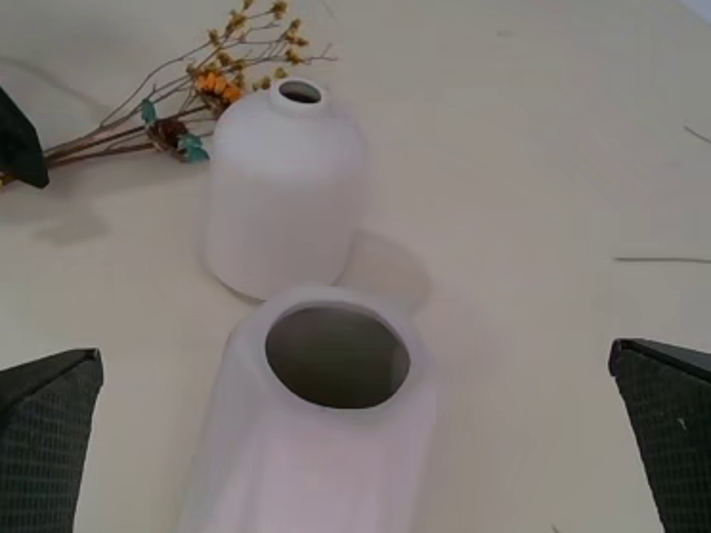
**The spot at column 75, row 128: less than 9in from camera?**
No

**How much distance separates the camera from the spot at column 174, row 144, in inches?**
17.2

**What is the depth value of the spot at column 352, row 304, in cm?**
19.3

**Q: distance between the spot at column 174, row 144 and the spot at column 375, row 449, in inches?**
12.2

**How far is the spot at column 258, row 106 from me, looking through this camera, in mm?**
335

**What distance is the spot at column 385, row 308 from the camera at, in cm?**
19.2

